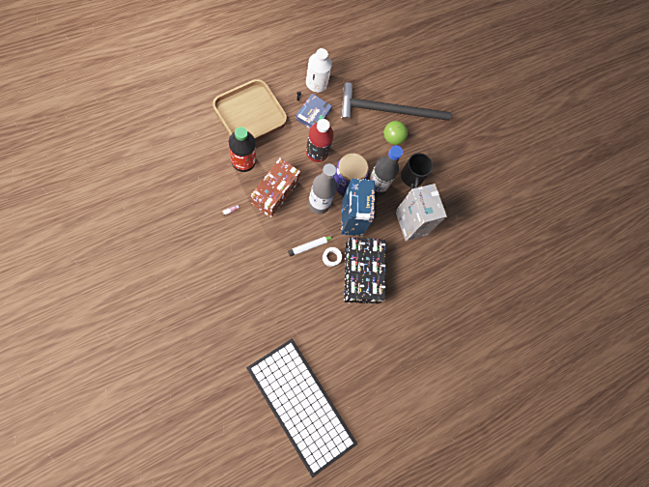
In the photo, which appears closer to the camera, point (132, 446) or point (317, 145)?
point (132, 446)

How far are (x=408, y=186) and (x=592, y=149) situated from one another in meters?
0.626

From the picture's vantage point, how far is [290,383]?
4.118 feet

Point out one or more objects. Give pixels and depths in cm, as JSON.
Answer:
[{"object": "keyboard", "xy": [301, 407], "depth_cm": 124.3}, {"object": "bottle", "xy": [242, 150], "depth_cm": 128.8}, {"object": "jar", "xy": [350, 171], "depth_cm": 132.0}]

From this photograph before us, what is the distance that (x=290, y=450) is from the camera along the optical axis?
1231mm

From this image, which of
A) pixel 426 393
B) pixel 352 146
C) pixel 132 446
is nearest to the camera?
pixel 132 446

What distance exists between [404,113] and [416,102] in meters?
0.067

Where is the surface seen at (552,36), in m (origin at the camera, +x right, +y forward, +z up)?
(0.758, 1.654, 0.688)

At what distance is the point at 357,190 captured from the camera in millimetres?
1257

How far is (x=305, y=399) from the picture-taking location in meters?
1.249

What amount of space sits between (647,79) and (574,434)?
118.9cm

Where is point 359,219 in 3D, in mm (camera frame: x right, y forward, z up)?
(87, 1259, 58)

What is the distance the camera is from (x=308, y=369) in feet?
4.171

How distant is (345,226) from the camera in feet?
4.321

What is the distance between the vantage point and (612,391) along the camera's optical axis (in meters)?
1.355

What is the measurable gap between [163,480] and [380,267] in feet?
2.302

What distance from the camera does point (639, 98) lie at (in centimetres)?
163.1
